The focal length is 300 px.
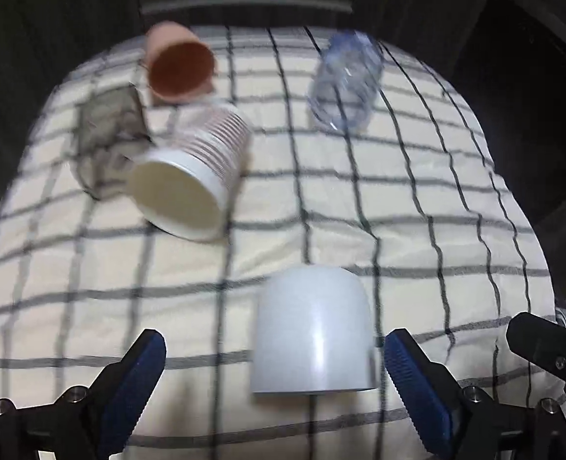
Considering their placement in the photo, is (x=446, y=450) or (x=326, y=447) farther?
(x=326, y=447)

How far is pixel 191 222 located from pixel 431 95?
14.33 inches

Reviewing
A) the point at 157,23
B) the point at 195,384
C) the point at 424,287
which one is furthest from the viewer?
the point at 157,23

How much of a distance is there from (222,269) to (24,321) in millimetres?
172

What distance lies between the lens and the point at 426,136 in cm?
30.9

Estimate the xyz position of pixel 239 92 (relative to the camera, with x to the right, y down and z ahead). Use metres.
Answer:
(-0.047, -0.154, 0.310)

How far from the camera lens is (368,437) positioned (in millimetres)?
157

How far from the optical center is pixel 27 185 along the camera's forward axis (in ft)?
0.738

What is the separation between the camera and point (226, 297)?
196mm

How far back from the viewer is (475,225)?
24.8cm

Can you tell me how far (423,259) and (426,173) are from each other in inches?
3.92

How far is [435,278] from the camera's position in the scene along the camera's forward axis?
0.722ft

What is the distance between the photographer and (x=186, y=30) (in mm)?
274

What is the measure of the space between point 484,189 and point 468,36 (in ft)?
2.725

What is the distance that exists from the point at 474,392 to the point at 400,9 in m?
0.991

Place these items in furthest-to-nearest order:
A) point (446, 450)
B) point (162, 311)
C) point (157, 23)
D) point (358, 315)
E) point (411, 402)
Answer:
1. point (157, 23)
2. point (162, 311)
3. point (358, 315)
4. point (411, 402)
5. point (446, 450)

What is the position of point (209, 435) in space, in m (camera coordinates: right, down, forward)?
(-0.045, 0.125, 0.149)

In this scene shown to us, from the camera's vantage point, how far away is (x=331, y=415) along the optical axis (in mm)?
164

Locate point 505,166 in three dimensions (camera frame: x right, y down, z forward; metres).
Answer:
(0.642, -0.195, 0.683)

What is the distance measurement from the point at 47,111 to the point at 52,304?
0.897 feet

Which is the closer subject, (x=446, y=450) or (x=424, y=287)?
(x=446, y=450)

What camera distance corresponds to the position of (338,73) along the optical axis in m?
0.250

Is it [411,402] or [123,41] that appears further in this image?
[123,41]
